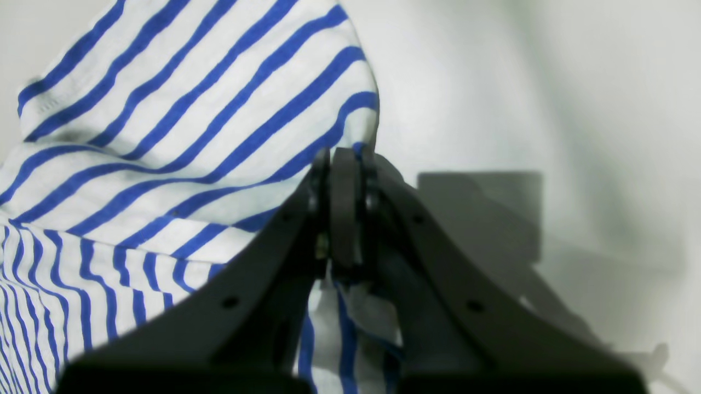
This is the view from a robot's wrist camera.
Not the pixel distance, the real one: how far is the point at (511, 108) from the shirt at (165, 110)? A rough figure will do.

I get 159 mm.

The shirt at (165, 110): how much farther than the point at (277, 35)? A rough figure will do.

21 mm.

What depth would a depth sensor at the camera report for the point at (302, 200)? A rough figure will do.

It's about 91 mm away.

